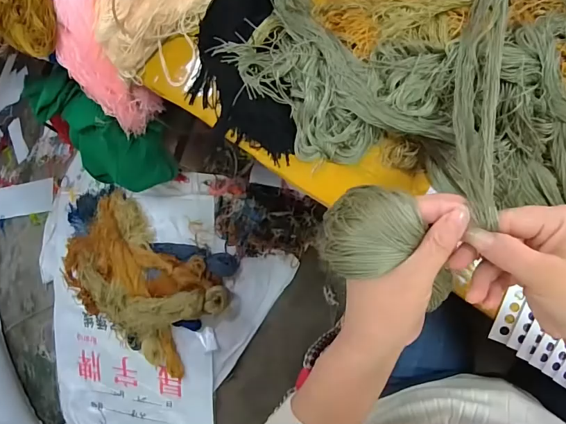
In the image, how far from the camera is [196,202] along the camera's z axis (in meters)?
1.09

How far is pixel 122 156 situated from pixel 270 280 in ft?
1.58

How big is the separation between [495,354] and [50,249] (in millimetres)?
1224

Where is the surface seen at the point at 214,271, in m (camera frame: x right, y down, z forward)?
(-0.171, 0.143, 1.039)

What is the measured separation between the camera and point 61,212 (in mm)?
1196

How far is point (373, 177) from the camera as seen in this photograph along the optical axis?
1.426 ft

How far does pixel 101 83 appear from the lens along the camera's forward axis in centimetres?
50.7

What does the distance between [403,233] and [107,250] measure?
977mm

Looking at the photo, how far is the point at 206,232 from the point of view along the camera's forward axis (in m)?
1.07

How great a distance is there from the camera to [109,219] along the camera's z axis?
1.12 meters

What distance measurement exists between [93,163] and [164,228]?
1.193 feet

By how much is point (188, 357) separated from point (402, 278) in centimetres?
95.2

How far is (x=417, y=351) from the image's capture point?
1.419 ft

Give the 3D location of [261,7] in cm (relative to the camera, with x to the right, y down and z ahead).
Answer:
(-3.3, -22.8, 44.2)

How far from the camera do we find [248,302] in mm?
1030

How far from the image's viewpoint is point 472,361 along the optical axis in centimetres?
49.6

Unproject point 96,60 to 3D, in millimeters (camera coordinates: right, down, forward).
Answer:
(-236, -182, 466)

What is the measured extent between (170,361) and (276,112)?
0.84 meters
